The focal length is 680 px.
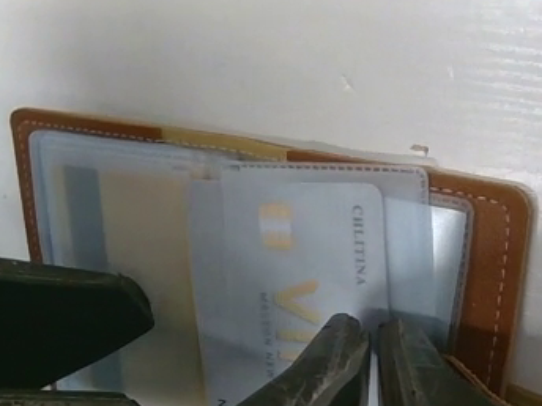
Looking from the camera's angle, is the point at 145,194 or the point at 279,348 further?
the point at 145,194

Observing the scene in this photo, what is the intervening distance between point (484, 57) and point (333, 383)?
0.07 metres

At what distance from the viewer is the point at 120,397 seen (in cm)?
14.2

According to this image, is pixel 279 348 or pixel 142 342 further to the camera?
pixel 142 342

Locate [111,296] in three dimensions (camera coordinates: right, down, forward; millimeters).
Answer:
(-40, 25, 184)

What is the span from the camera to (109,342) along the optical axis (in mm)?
188

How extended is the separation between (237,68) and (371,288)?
6.4 centimetres

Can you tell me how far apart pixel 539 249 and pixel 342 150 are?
0.05 m

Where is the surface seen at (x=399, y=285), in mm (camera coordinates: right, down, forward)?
(28, 18, 145)

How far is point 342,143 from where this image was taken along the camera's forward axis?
155 millimetres

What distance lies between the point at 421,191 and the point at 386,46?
3.1 centimetres

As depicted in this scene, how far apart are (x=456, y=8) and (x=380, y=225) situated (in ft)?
0.15

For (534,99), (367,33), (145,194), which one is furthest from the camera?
(145,194)

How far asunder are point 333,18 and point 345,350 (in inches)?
2.90

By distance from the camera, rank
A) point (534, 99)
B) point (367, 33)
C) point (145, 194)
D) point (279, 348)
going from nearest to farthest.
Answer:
1. point (534, 99)
2. point (367, 33)
3. point (279, 348)
4. point (145, 194)

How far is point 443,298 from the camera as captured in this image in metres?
0.14

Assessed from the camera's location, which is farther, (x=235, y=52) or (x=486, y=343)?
(x=235, y=52)

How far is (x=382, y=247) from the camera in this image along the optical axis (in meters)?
0.15

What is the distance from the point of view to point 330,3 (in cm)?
15.0

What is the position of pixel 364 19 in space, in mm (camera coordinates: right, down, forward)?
(20, -39, 145)

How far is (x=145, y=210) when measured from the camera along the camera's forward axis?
0.20 metres

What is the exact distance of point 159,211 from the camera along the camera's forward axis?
192 mm

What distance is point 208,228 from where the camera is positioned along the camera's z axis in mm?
180
